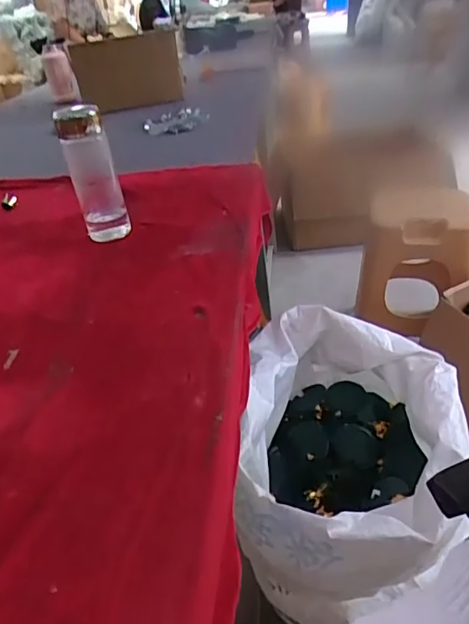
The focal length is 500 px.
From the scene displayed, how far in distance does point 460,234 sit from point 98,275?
1.061m

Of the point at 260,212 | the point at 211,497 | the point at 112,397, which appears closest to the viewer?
the point at 211,497

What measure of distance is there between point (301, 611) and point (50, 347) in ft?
1.668

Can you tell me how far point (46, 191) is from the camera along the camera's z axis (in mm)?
988

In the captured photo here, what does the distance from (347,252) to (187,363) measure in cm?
187.8

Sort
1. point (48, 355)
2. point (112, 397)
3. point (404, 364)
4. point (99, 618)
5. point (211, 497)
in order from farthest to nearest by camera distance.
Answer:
point (404, 364)
point (48, 355)
point (112, 397)
point (211, 497)
point (99, 618)

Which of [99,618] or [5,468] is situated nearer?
[99,618]

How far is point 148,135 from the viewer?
58.28 inches

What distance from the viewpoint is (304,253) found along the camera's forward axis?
229.8cm

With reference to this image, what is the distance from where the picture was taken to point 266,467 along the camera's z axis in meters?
0.665

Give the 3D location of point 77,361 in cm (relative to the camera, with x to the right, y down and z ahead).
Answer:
(-17.3, 5.5, 54.8)

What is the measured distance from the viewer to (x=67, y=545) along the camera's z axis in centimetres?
36.1

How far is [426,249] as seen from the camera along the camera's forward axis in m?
1.382

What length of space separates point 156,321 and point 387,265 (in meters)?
1.116

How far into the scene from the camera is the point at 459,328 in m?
1.426

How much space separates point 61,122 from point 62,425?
1.413 feet

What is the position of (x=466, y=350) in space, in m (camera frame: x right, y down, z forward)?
(0.674, 0.113, 1.440)

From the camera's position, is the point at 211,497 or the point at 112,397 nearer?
the point at 211,497

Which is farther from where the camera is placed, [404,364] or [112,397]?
[404,364]

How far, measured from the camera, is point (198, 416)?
44.8 centimetres

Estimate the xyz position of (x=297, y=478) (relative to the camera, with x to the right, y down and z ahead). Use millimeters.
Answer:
(102, 268, 802)

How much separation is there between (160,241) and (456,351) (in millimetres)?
1040

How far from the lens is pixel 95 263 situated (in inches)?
28.71
